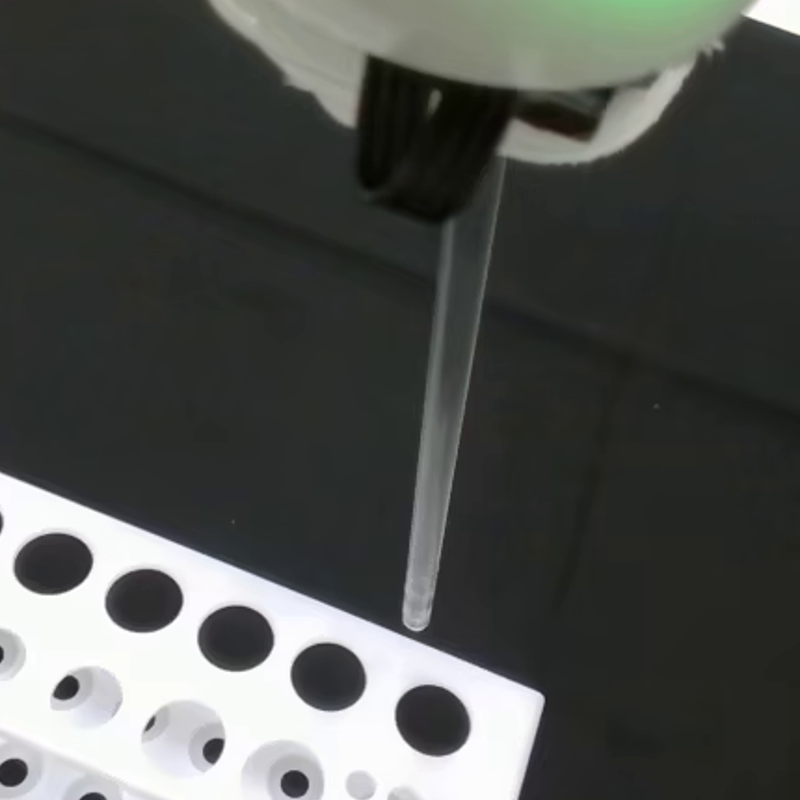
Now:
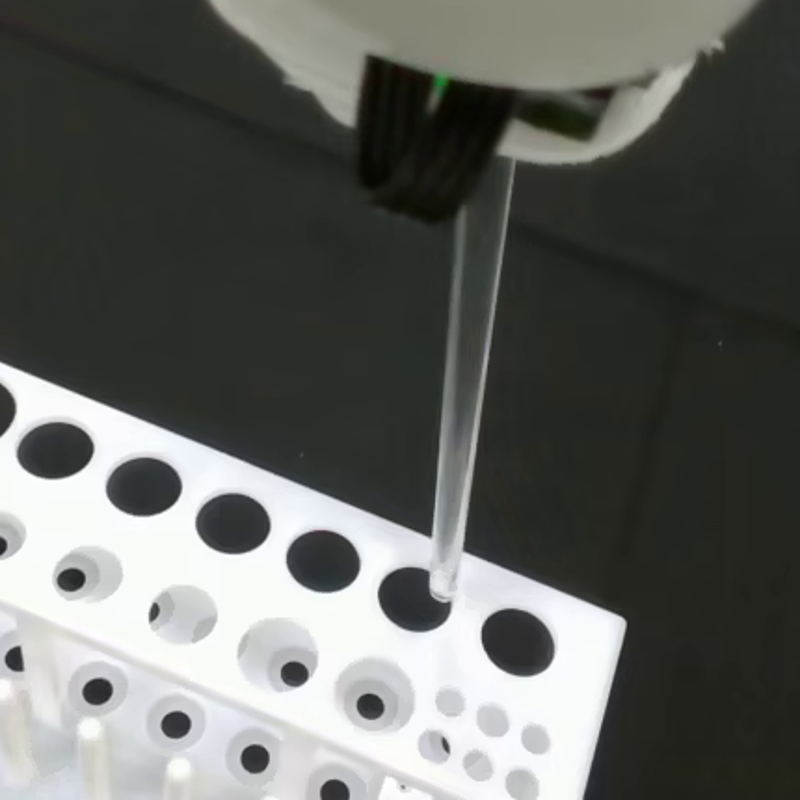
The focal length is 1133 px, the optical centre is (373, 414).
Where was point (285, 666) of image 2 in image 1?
[208, 744]
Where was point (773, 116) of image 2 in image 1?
[711, 182]
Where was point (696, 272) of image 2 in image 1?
[634, 337]
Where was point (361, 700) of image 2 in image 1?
[286, 777]
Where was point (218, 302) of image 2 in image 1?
[153, 369]
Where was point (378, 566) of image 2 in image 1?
[293, 642]
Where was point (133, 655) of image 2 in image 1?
[32, 741]
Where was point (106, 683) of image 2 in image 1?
[22, 763]
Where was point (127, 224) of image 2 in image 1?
[63, 290]
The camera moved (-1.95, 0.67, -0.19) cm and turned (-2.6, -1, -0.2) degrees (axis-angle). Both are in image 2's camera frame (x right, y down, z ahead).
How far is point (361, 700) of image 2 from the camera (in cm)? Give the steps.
Match in image 1: (286, 777)
Lens distortion: small
Corrected for the turn = (286, 777) rotated by (2.6, 1, 0.2) degrees = (306, 720)
Shift in x = 306 - 361 = -55 px
Pixels from centre = 306 - 373 = -67 px
Depth = (focal length * move right - pixels from centre * move ahead) / shift = (1133 * (-1.95) - (-67) * (-0.19)) / (-55) = (-2209.35 - 12.73) / (-55) = -2222.08 / (-55) = 40.4 cm
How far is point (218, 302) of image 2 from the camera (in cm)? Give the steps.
Match in image 1: (153, 369)
Lens distortion: small
Corrected for the turn = (153, 369) rotated by (2.6, 1, 0.2) degrees = (173, 317)
Shift in x = 173 - 218 = -45 px
Pixels from centre = 173 - 373 = -200 px
Depth = (focal length * move right - pixels from centre * move ahead) / shift = (1133 * (-1.95) - (-200) * (-0.19)) / (-45) = (-2209.35 - 38) / (-45) = -2247.35 / (-45) = 49.9 cm
